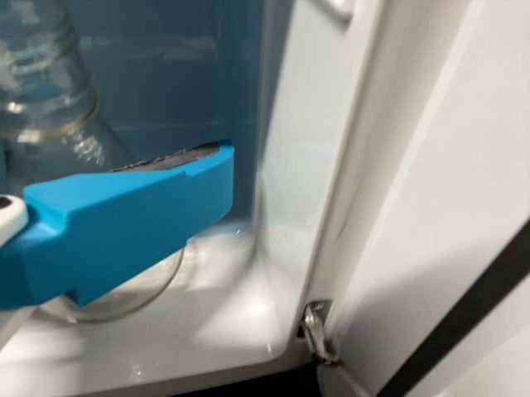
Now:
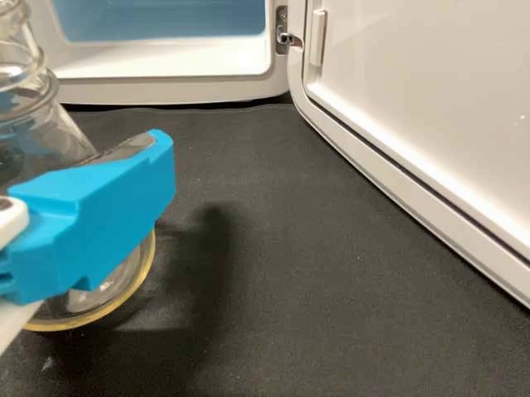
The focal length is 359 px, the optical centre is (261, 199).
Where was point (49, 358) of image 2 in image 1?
out of view
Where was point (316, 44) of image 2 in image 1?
out of view
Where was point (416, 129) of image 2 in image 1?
out of view
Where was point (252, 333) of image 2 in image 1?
out of view
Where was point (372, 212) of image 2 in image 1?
out of view
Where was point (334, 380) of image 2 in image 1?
out of view
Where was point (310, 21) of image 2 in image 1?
out of view
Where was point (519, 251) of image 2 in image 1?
out of view
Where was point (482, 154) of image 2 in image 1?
out of view
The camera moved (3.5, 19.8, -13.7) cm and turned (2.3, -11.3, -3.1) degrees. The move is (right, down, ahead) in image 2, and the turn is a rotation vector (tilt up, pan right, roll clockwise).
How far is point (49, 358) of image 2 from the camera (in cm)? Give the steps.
Match in image 1: out of view, so can't triangulate
Depth by eye ≈ 16.2 cm
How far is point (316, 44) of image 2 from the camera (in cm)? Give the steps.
Match in image 1: out of view, so can't triangulate
Depth by eye ≈ 24.8 cm
